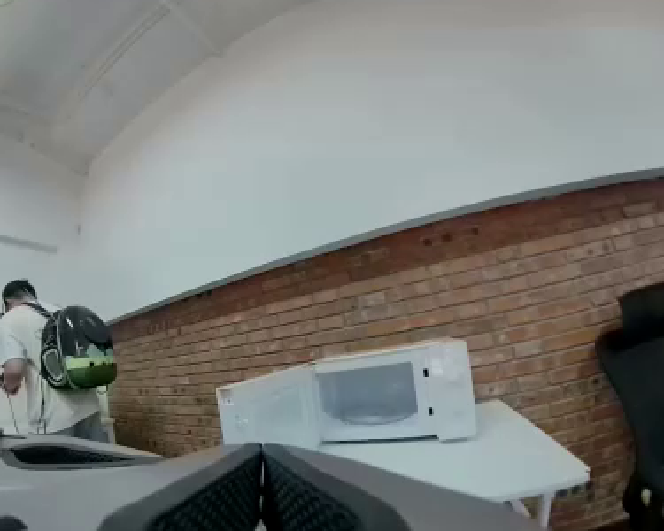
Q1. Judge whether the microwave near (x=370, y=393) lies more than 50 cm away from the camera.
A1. yep

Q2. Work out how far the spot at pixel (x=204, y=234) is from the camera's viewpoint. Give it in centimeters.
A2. 127.6

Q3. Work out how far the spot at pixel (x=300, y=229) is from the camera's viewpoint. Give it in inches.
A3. 44.3

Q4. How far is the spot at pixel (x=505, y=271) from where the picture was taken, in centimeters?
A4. 100.1

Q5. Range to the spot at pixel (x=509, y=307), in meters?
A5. 0.968

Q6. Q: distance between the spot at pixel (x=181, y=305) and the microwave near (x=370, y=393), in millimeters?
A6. 1174

